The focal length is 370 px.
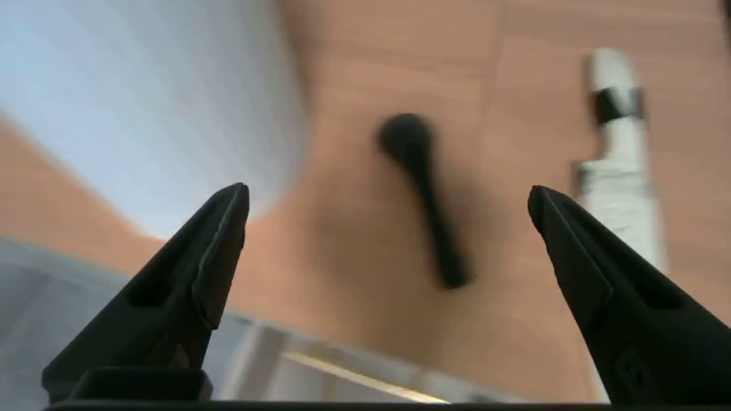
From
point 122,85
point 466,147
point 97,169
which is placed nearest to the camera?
point 122,85

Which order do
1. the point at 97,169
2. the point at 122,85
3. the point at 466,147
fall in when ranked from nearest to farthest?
the point at 122,85 < the point at 97,169 < the point at 466,147

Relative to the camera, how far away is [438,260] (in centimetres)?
24.0

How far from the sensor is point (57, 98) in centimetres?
14.4

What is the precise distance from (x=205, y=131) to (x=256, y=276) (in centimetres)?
10.0

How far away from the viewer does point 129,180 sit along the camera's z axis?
0.20 m

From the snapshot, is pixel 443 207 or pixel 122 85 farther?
pixel 443 207

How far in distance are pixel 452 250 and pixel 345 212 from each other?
0.08 meters

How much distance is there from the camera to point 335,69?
345mm

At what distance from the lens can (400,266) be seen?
246 millimetres

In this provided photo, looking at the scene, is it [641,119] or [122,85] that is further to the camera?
[641,119]

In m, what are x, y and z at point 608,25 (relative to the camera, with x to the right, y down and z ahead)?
(0.247, -0.183, 0.376)

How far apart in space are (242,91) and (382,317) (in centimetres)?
15.5

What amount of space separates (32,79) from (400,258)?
20.1cm

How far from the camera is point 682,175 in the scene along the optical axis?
0.28m

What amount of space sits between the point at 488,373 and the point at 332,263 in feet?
0.38

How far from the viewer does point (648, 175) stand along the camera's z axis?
278 mm

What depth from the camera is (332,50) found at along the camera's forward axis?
359 mm

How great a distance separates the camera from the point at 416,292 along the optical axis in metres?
0.24

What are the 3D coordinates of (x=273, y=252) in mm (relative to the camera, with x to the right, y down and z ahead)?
(-62, 32, 253)

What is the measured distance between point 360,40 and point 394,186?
175 mm

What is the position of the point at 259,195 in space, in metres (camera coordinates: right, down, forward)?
(-0.074, -0.007, 0.263)
